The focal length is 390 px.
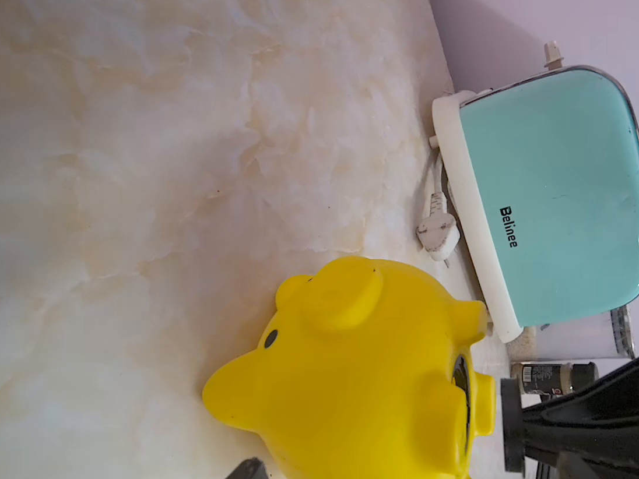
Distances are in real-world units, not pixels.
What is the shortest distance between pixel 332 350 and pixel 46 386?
0.300 ft

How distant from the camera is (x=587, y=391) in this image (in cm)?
14.9

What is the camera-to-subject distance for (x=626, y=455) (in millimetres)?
116

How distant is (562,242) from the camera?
373 millimetres

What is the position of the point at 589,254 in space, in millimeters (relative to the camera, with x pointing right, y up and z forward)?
(286, -14, 365)

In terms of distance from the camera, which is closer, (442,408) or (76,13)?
(442,408)

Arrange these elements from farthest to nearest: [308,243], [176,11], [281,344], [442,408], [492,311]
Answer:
[492,311] → [308,243] → [176,11] → [281,344] → [442,408]

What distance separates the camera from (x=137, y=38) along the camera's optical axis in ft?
0.639

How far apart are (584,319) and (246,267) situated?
43.6 cm

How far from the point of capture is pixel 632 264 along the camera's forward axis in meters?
0.349

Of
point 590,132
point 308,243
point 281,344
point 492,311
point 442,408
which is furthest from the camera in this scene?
point 492,311

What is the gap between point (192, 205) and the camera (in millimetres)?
198

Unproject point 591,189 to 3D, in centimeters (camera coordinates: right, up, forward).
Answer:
(27.2, 4.8, 34.6)

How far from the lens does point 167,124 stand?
19.7 centimetres

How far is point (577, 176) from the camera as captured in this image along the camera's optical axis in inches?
13.75

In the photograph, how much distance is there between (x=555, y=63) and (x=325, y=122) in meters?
0.302

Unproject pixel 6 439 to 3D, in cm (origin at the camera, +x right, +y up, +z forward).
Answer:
(-9.1, -5.7, 13.9)

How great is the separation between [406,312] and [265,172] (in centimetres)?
11.8

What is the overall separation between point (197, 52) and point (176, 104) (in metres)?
0.032

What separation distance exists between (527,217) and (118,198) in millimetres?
362

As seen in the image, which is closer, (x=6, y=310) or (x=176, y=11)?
(x=6, y=310)

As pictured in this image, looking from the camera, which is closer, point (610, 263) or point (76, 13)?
point (76, 13)

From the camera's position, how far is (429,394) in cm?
13.7
